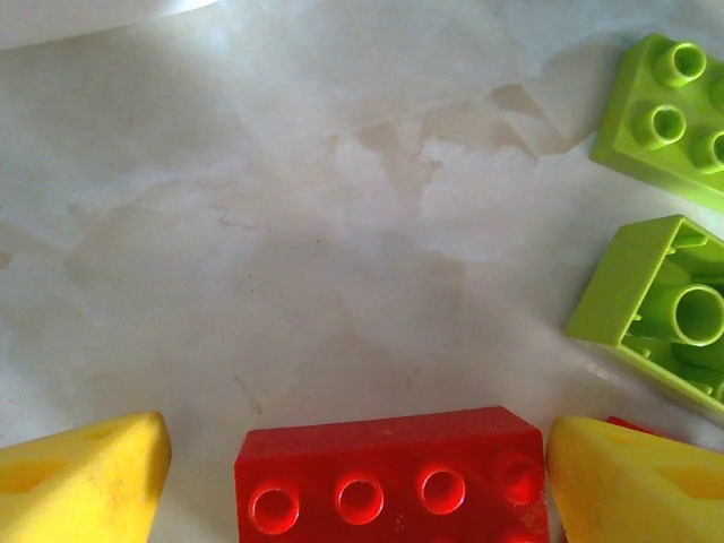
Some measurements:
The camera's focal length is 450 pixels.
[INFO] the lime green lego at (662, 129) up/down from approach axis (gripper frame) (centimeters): 6 up
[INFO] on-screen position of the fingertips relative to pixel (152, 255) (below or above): below
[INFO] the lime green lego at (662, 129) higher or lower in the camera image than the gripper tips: higher
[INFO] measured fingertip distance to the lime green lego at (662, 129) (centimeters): 10
